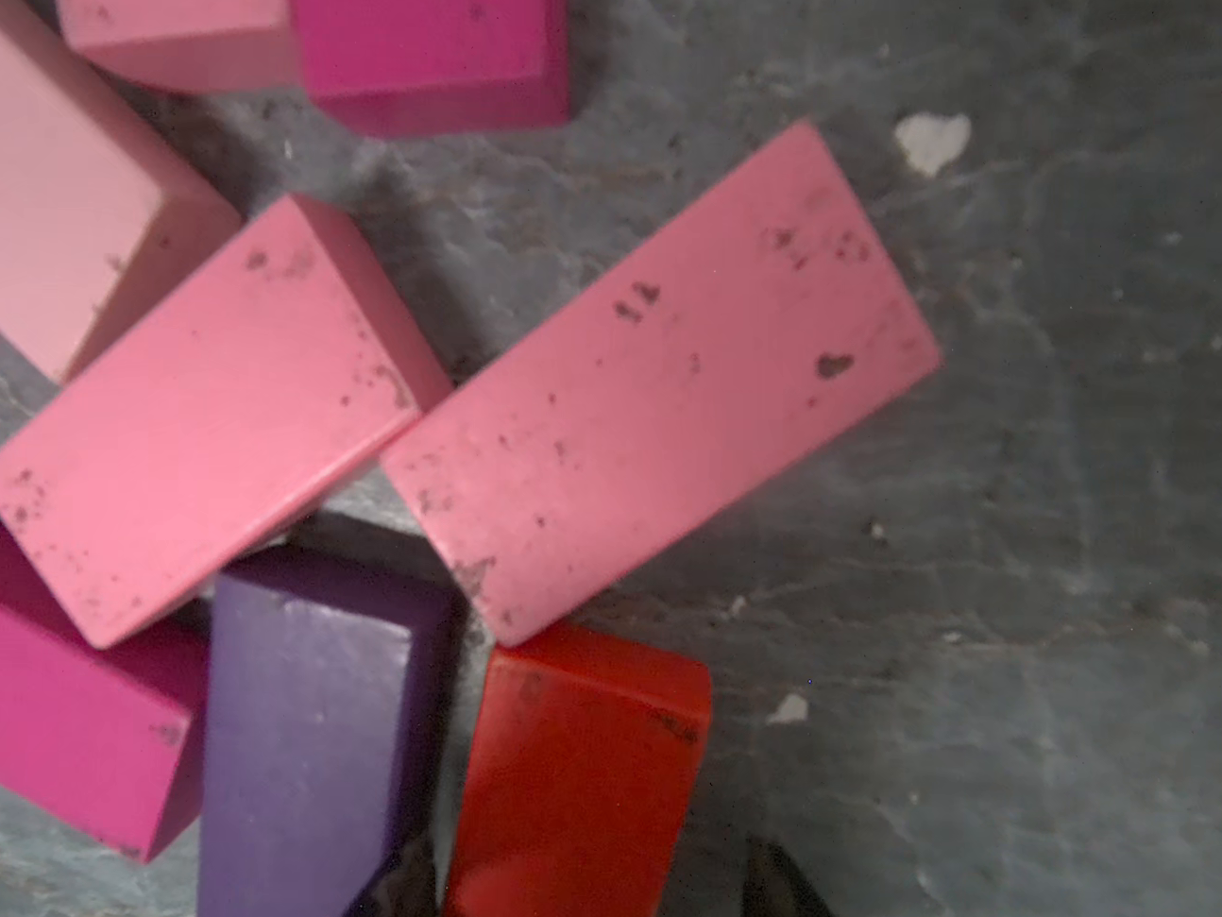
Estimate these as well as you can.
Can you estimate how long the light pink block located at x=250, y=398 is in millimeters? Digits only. 62
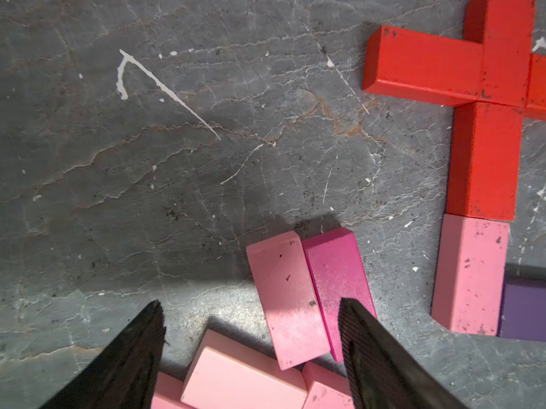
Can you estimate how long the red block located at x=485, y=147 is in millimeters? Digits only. 59
